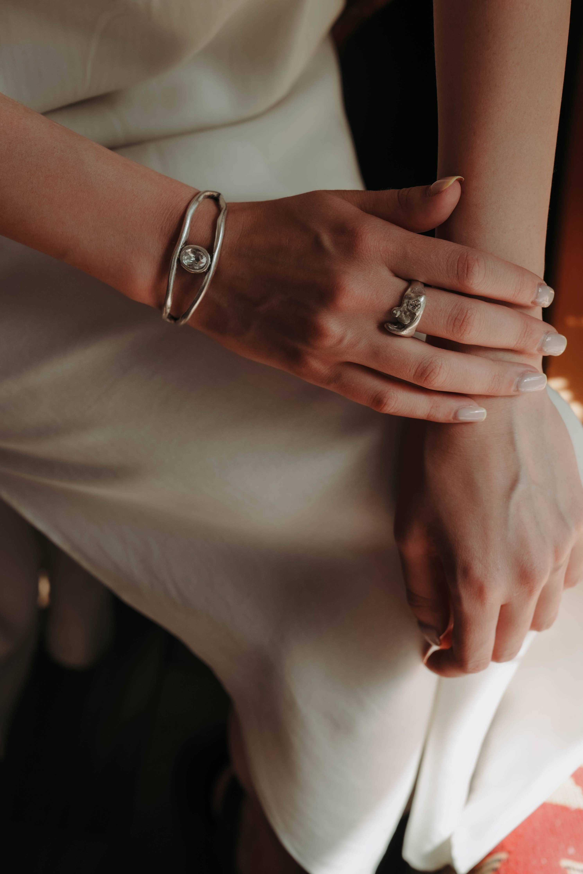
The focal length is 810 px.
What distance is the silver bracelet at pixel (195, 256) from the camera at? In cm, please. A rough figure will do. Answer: 36 centimeters.
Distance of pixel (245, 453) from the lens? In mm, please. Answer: 399 millimeters.
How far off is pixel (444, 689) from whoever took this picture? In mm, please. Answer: 441 millimeters.
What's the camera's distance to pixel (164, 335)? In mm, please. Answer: 398 millimeters.
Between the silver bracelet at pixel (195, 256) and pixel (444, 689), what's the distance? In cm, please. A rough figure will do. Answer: 27 centimeters.
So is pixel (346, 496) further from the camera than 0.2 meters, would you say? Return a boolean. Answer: True
